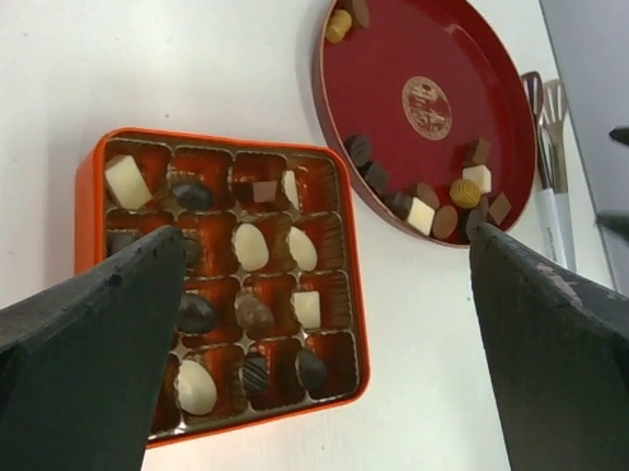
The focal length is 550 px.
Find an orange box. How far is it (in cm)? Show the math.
Pixel: (175, 156)
Edge pixels: (203, 136), (234, 428)
Size in the image = sqrt((234 - 203)^2 + (428 - 136)^2) = 294 px
Actual size: about 18.3 cm
Depth = focal length * actual size / size in the image = 550 * 18.3 / 294 = 34.2 cm
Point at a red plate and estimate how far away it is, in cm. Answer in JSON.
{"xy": [416, 80], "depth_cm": 57.7}
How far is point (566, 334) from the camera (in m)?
0.090
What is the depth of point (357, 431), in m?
0.430
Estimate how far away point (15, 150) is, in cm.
34.4
